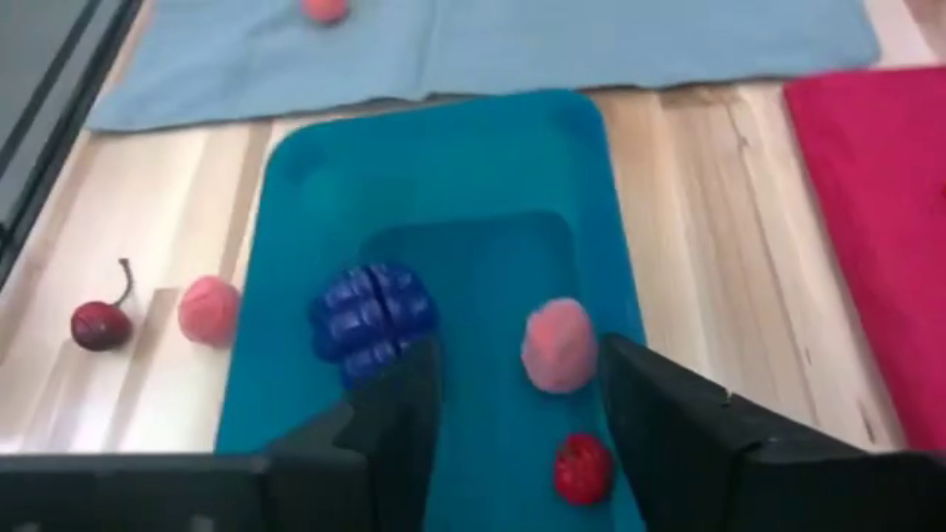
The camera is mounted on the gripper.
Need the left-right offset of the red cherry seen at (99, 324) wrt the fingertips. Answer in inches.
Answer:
left 7.4
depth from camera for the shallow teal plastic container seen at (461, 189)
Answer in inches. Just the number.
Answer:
8.5
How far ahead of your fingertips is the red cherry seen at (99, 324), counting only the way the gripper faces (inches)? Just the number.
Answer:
4.1
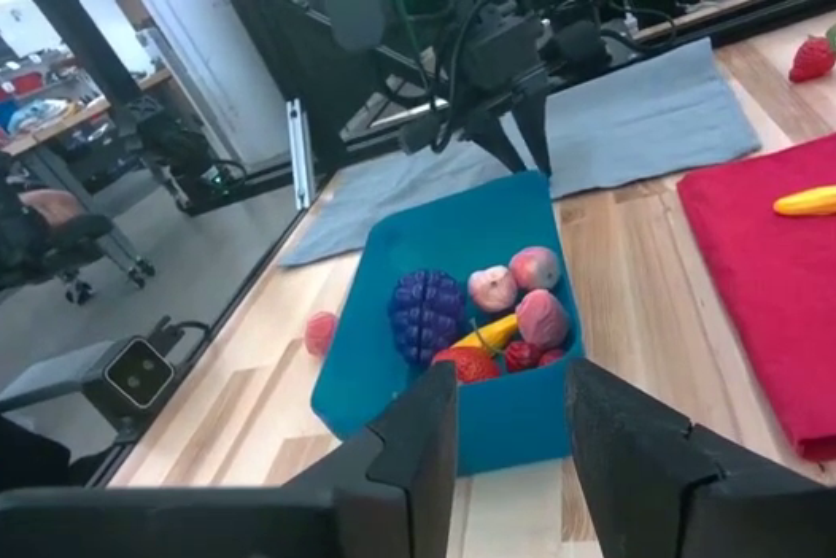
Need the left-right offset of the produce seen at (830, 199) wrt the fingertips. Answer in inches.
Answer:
right 7.9
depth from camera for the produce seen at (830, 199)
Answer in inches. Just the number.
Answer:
11.6
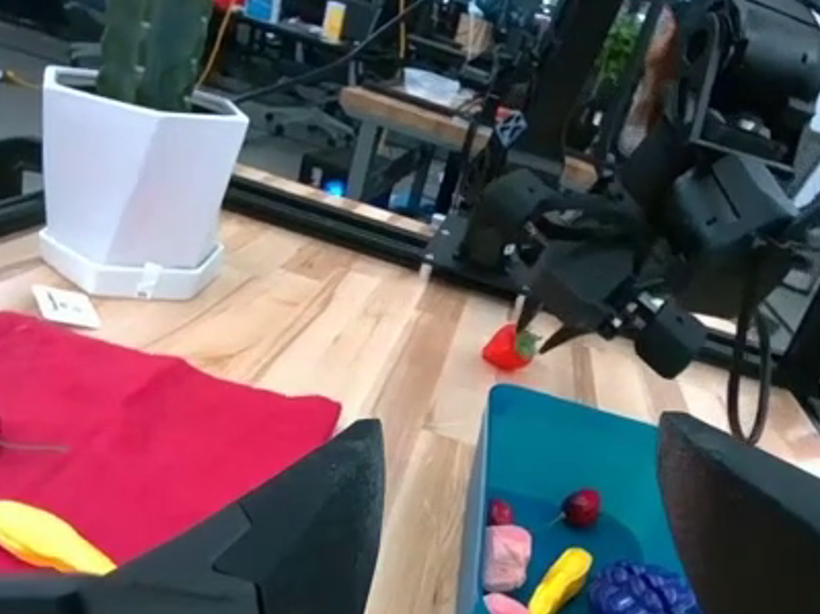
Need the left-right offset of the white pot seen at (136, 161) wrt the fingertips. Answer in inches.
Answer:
left 8.9
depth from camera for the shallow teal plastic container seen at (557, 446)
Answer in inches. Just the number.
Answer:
16.1
